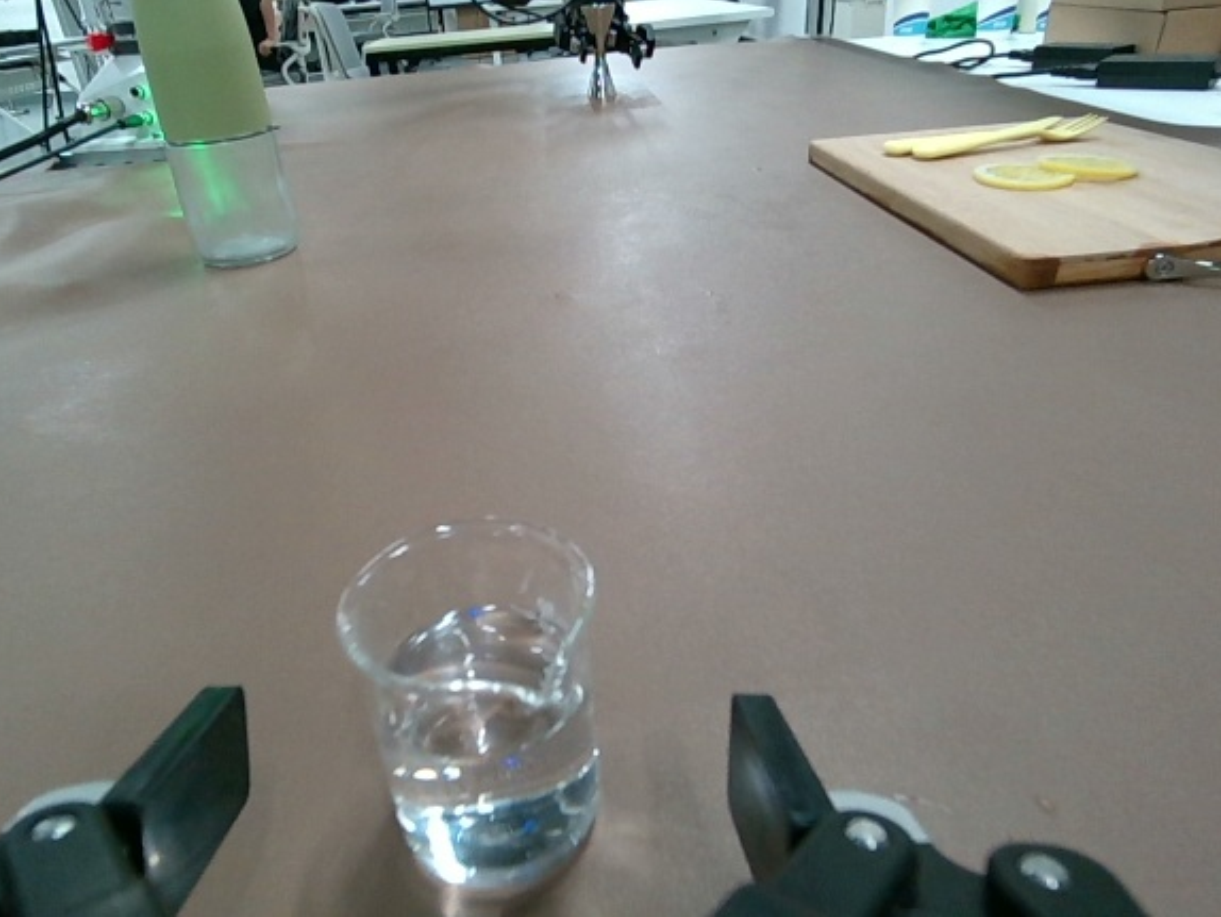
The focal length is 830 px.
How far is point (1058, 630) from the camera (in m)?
0.211
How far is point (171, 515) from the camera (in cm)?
29.3
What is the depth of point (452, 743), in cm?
16.5
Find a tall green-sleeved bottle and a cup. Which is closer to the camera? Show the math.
Tall green-sleeved bottle: pixel (188, 13), depth ≈ 49.6 cm
Cup: pixel (462, 620), depth ≈ 21.5 cm
Depths: 21.5 < 49.6
Closer to the camera: cup
